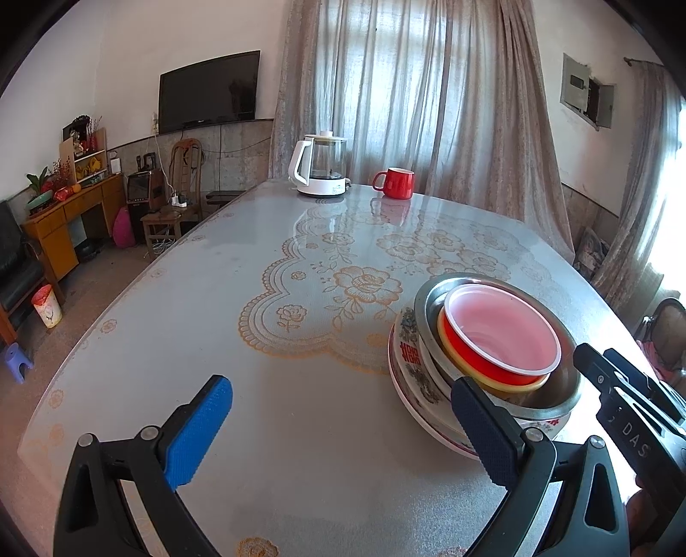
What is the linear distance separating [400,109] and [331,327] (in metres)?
1.807

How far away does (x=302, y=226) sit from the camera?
19.30 inches

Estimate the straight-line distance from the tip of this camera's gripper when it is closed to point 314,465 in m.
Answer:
0.090

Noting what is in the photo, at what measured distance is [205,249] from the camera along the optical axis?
1.278ft

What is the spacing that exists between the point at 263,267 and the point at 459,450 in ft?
1.055

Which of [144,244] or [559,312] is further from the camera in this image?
[144,244]

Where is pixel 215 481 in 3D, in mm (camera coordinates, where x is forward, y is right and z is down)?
(137, -88, 127)

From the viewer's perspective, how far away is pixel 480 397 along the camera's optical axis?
79 millimetres

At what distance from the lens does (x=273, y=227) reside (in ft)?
1.563

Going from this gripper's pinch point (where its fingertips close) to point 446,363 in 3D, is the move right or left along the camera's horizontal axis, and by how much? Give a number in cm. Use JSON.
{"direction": "right", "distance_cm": 6.8}

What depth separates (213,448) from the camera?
157mm

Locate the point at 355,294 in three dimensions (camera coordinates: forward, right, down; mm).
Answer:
(326, 18, -5)

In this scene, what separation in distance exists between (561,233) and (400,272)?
2.017 metres

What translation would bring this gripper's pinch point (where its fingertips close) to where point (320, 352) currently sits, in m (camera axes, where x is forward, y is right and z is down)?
(0.117, -0.020, 0.016)

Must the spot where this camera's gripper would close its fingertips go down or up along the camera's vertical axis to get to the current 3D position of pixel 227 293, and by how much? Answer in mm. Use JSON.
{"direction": "up", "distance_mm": 42}

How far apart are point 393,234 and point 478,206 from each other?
1536mm

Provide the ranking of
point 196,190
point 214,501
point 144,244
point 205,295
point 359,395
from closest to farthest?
point 214,501
point 359,395
point 205,295
point 196,190
point 144,244

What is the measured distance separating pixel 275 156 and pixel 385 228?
1593 mm

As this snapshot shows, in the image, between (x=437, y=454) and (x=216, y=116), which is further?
(x=216, y=116)

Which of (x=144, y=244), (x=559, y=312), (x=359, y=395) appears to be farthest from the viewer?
(x=144, y=244)

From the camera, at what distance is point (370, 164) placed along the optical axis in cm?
168.9

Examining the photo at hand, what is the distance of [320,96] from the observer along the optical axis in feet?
4.702

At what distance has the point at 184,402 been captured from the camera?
7.17 inches

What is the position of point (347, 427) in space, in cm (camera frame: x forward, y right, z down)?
(18.8, 0.5, 10.0)

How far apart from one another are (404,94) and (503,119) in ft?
2.360

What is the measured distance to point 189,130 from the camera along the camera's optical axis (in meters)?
1.613

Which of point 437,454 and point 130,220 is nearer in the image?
point 437,454
